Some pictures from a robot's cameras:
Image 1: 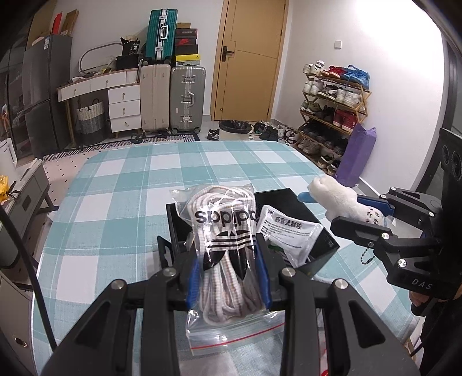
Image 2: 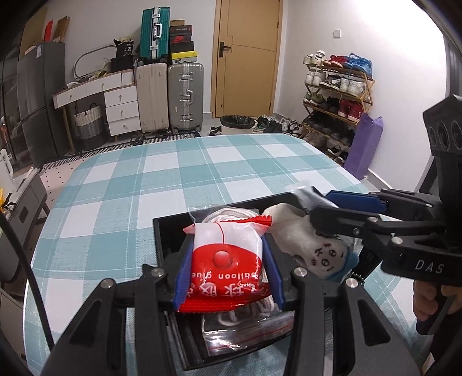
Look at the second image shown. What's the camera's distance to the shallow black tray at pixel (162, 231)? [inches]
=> 5.5
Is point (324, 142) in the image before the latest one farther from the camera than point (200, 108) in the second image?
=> no
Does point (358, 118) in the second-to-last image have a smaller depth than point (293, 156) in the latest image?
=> no
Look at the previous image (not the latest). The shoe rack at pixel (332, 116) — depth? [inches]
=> 51.2
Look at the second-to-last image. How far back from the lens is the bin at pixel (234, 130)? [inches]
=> 46.2
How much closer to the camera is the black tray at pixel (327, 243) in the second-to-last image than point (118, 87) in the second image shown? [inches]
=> 39.9
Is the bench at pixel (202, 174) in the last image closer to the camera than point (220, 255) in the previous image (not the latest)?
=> no
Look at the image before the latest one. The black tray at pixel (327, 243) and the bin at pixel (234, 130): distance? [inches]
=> 43.5
